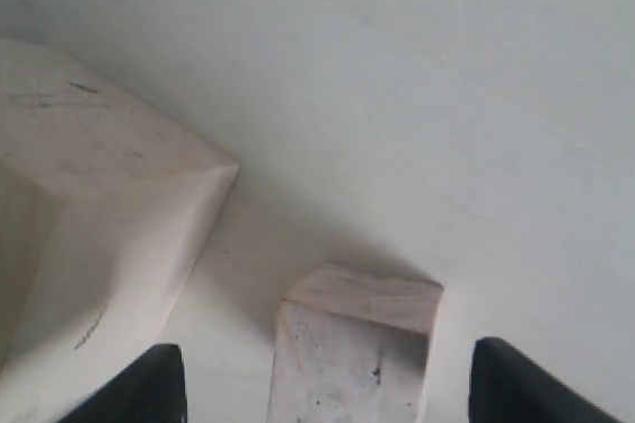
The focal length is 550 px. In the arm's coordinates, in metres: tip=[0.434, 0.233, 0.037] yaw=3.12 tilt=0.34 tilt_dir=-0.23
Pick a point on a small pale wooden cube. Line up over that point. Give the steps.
Small pale wooden cube: at (353, 328)
Going straight down, the gripper lands at: (349, 346)
Gap right in the image ≈ 0.001 m
Gap up in the image ≈ 0.004 m
Image right, in the arm's axes = (cos(yaw), sin(yaw)) = (cos(3.12), sin(3.12)) = (-1.000, 0.022)
Image up, in the arm's axes = (-sin(yaw), cos(yaw)) = (-0.022, -1.000)
Move = gap right · image right + gap up · image up = 0.001 · (-1.000, 0.022) + 0.004 · (-0.022, -1.000) = (-0.001, -0.004) m
Goal = tip + move = (0.434, 0.233) + (-0.001, -0.004) = (0.433, 0.229) m
Distance to move = √((-0.001)² + (-0.004)²) = 0.004 m
Lined up before the move (within 0.02 m)? 0.004 < 0.02, so yes
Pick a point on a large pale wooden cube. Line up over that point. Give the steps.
Large pale wooden cube: at (93, 195)
Going straight down, the gripper lands at: (349, 346)
Gap right in the image ≈ -0.050 m
Gap up in the image ≈ 0.038 m
Image right, in the arm's axes = (cos(yaw), sin(yaw)) = (cos(3.12), sin(3.12)) = (-1.000, 0.022)
Image up, in the arm's axes = (-sin(yaw), cos(yaw)) = (-0.022, -1.000)
Move = gap right · image right + gap up · image up = -0.050 · (-1.000, 0.022) + 0.038 · (-0.022, -1.000) = (0.049, -0.039) m
Goal = tip + move = (0.434, 0.233) + (0.049, -0.039) = (0.483, 0.194) m
Distance to move = √(0.049² + (-0.039)²) = 0.063 m
Lined up before the move (within 0.02 m)? 0.063 ≥ 0.02, so no
